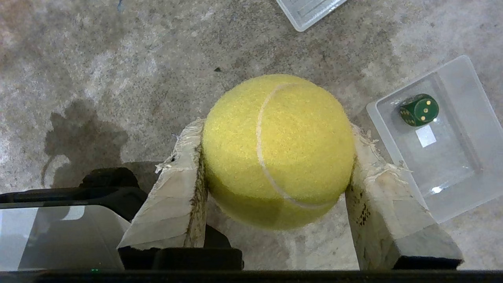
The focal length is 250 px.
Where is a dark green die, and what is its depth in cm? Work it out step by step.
Location: (419, 110)
Endpoints: (412, 97), (426, 124)
Size in the image = sqrt((426 - 412)**2 + (124 - 97)**2) = 30 px
True size ~ 5.6 cm
Depth = focal length * true size / size in the image = 250 * 5.6 / 30 = 46.7 cm
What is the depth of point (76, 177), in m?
0.593
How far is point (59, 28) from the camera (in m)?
0.549
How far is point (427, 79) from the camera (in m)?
0.513
